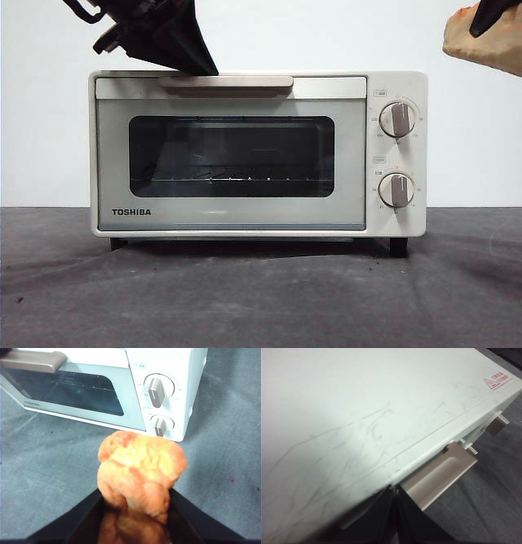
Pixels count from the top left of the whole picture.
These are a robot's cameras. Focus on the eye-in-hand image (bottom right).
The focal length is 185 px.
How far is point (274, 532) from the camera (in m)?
0.10
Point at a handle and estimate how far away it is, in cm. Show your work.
Position in the image: (439, 476)
Endpoints: (430, 463), (449, 485)
Span in the image = √((449 − 430)² + (485 − 463)²) = 29 px
True span ≈ 2.3 cm
Depth = focal length × true span / span in the image = 185 × 2.3 / 29 = 14.7 cm
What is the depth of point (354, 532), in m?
0.07
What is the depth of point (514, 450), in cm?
46.0
